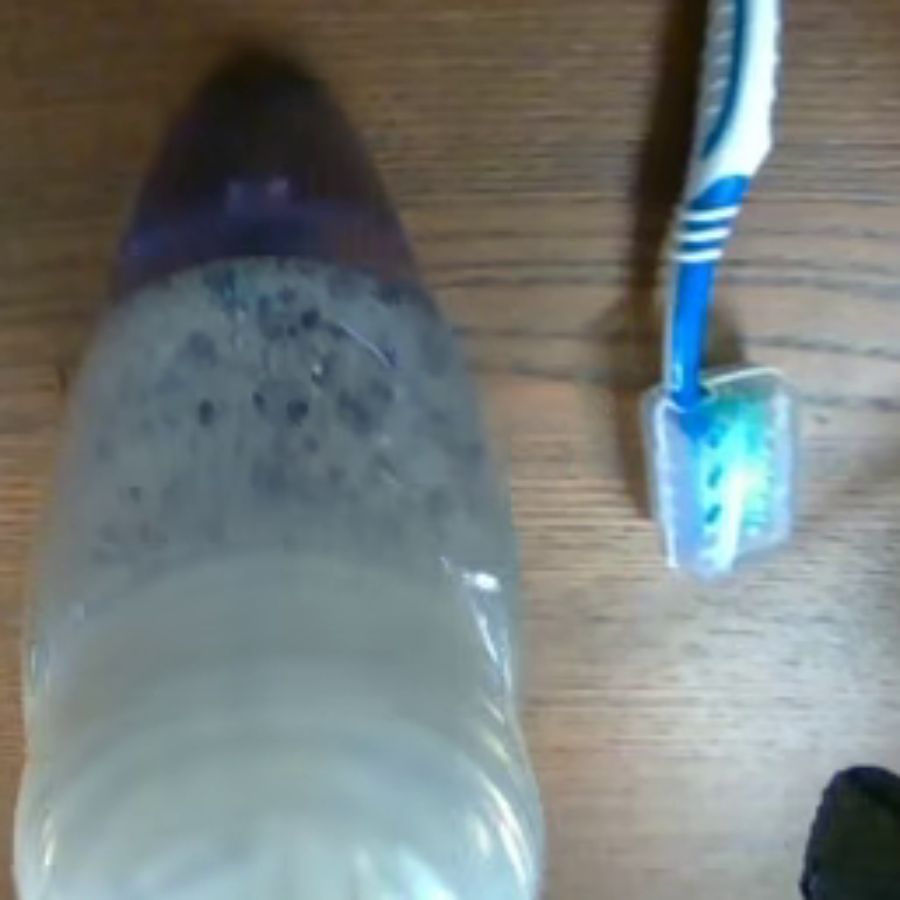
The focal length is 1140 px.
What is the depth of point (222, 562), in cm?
8.7
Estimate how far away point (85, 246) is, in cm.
19.3
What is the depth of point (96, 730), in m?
0.083
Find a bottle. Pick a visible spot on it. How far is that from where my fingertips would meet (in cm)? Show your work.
Where the fingertips would meet: pixel (272, 836), depth ≈ 9.5 cm
Bottle: pixel (264, 572), depth ≈ 8.6 cm
Forward = object depth - fingertip depth = 8.6 - 9.5 = -0.9 cm
Right of the fingertips ≈ -0.1 cm
Down from the fingertips ≈ -2.3 cm
Straight-line distance = sqrt(forward^2 + right^2 + down^2) = sqrt((-0.9)^2 + (-0.1)^2 + (-2.3)^2) = 2.5 cm
